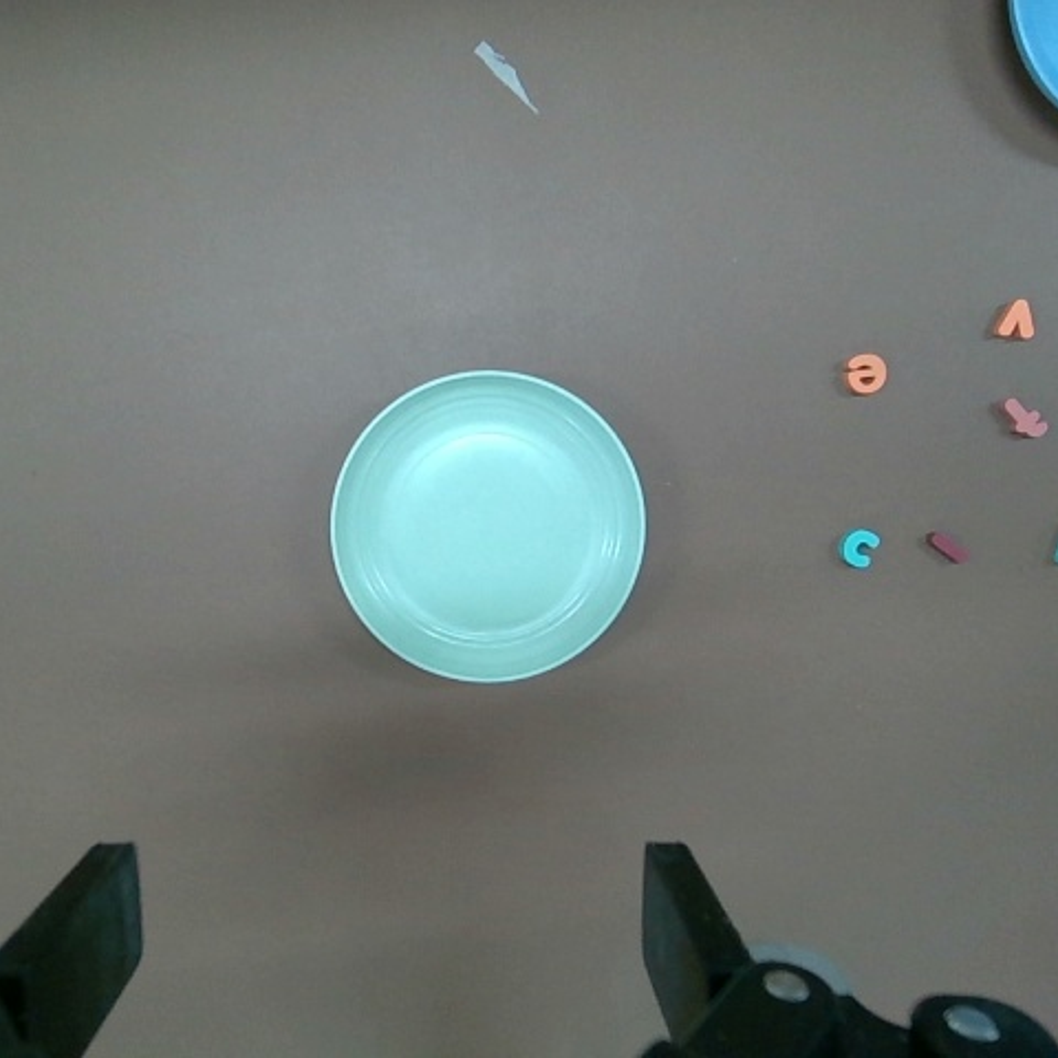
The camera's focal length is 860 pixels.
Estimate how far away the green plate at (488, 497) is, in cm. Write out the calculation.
True span ≈ 19.6 cm
Opposite edges: (331, 525), (644, 525)
Span in pixels = 644 - 331 = 313 px
Distance = focal length × true span / span in pixels = 860 × 19.6 / 313 = 53.9 cm
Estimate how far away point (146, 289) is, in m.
0.54
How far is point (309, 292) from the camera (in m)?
0.54
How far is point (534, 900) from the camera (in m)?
0.59
